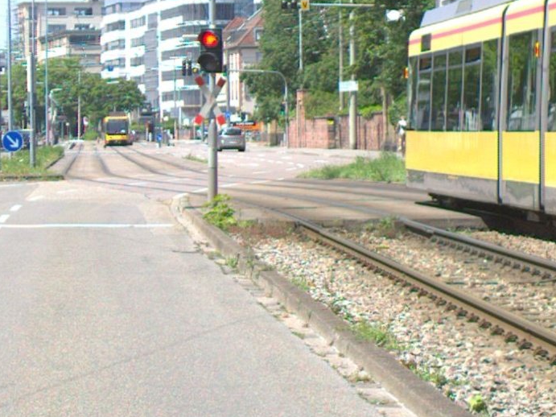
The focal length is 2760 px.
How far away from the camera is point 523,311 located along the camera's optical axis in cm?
2311

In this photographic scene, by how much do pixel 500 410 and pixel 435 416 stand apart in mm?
394

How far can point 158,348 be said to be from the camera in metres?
18.6

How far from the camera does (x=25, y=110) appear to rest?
77.3 metres

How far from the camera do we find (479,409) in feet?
46.9

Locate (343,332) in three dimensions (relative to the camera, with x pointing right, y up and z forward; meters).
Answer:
(0.46, -0.88, 19.73)

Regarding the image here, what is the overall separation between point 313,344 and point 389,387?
10.1 feet

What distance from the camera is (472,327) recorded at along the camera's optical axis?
20946 mm

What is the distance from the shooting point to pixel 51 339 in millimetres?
19367

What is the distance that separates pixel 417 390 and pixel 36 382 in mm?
2263

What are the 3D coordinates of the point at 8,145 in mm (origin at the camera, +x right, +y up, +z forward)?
(-7596, 1775, 77447)

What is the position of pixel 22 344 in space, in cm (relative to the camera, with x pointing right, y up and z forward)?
(-176, -93, 1897)

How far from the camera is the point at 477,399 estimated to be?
582 inches

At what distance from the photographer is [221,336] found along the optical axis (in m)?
19.9

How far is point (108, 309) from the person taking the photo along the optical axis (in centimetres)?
2262
